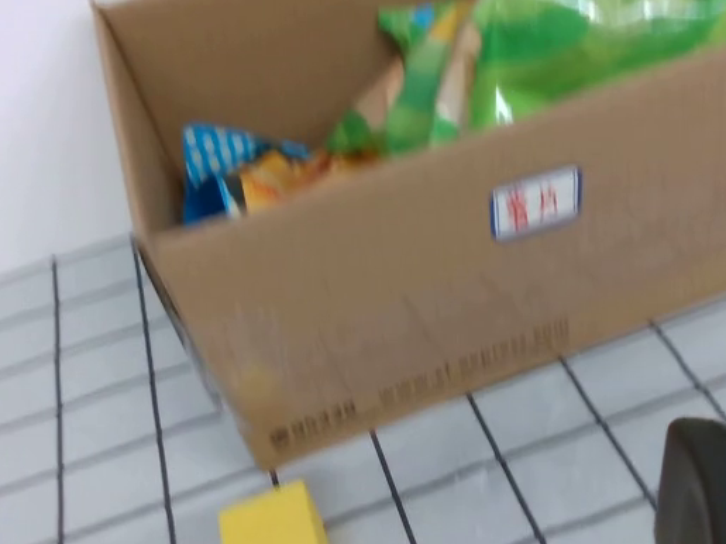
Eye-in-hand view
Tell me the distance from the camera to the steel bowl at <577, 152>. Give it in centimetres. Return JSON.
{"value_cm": null}

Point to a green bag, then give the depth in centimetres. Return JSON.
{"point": [567, 34], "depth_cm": 34.6}

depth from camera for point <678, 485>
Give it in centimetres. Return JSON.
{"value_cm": 10.4}

